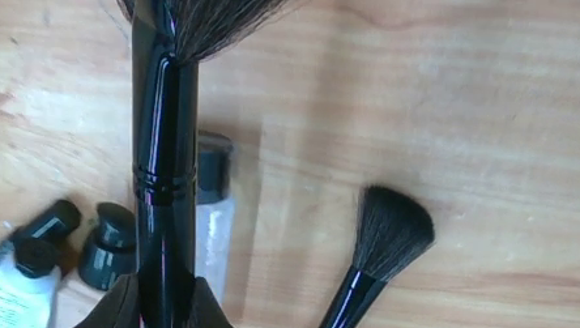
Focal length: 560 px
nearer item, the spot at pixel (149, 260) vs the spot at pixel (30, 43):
spot at pixel (149, 260)
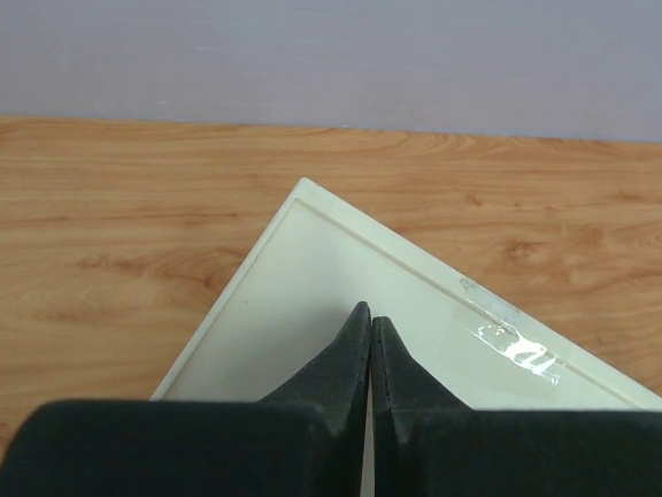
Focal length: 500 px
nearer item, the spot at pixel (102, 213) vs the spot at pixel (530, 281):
spot at pixel (102, 213)
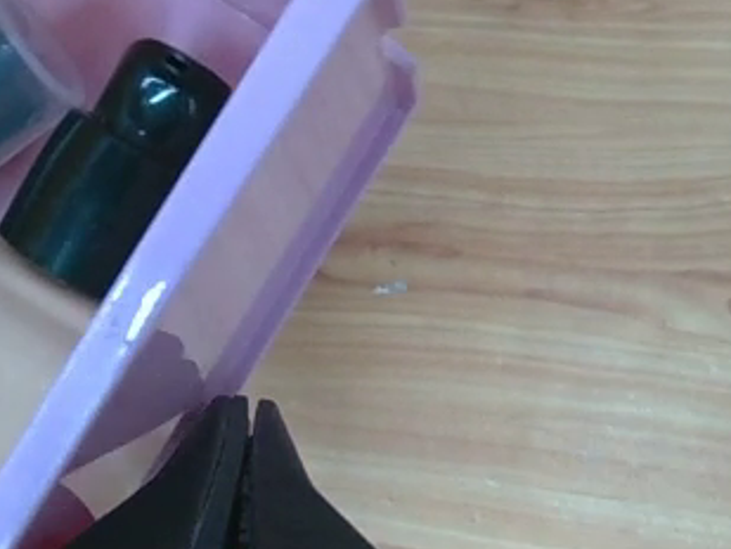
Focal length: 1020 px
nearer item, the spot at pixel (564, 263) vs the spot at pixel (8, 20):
spot at pixel (8, 20)
